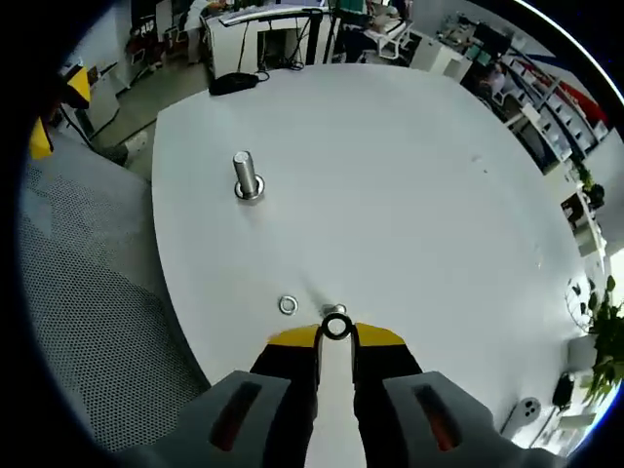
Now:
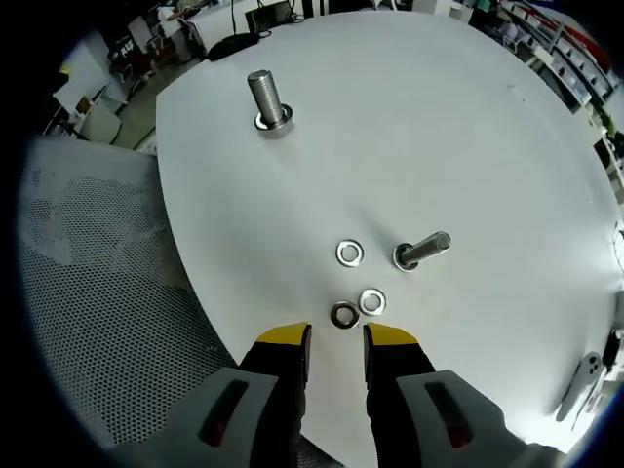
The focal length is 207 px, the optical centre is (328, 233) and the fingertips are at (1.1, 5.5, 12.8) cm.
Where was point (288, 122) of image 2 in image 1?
[261, 193]
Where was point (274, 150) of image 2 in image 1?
[247, 217]
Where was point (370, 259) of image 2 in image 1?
[304, 311]
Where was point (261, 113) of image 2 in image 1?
[240, 184]
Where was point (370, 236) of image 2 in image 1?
[307, 294]
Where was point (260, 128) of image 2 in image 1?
[238, 195]
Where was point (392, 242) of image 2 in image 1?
[323, 301]
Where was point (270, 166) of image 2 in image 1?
[242, 229]
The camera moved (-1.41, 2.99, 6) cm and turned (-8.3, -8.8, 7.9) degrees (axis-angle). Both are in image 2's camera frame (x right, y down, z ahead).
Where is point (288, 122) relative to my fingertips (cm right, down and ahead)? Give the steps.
In image 1: (261, 193)
Lens distortion: too large to triangulate
Depth by eye ≈ 16.0 cm
Right of the camera ≈ -3.5 cm
Down from the camera ≈ -9.8 cm
From the fingertips = (right, down, depth) − fingertips = (-3.5, -9.8, 16.0) − (1.1, 5.5, 12.8) = (-4.6, -15.3, 3.2) cm
If I closed now, would that point be between the fingertips? no
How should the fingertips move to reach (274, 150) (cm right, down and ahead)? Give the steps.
In image 1: (247, 217)
Lens distortion: too large to triangulate
Depth by eye ≈ 16.9 cm
Right of the camera ≈ -4.8 cm
Down from the camera ≈ -7.4 cm
From the fingertips = (right, down, depth) − fingertips = (-4.8, -7.4, 16.9) − (1.1, 5.5, 12.8) = (-5.9, -12.9, 4.1) cm
If I closed now, would that point be between the fingertips? no
